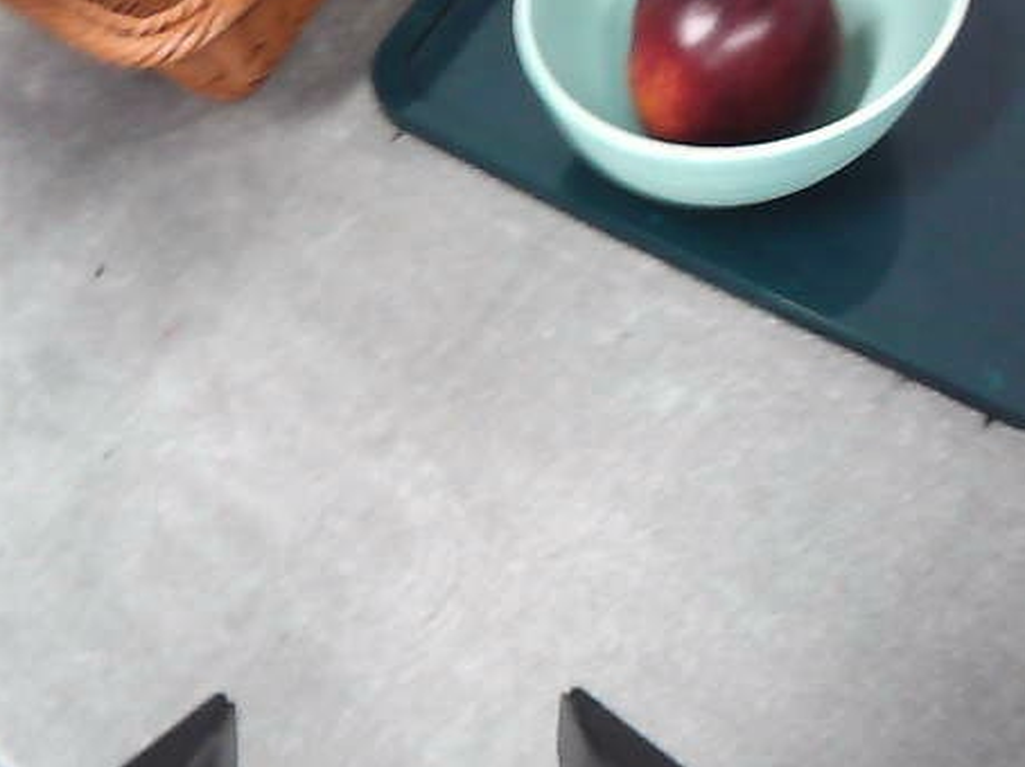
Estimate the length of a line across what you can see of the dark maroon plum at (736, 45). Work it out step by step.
Real size ≈ 5.8 cm
Edges: (631, 45), (840, 45)
Apparent size = 840 - 631 = 209 px
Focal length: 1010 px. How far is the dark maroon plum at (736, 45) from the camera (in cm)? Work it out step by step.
Depth = focal length * real size / apparent size = 1010 * 5.8 / 209 = 28.0 cm
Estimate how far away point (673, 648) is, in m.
0.284
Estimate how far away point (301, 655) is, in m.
0.311
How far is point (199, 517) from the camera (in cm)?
33.7
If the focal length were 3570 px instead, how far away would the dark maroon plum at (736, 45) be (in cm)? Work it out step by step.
Depth = focal length * real size / apparent size = 3570 * 5.8 / 209 = 99.1 cm
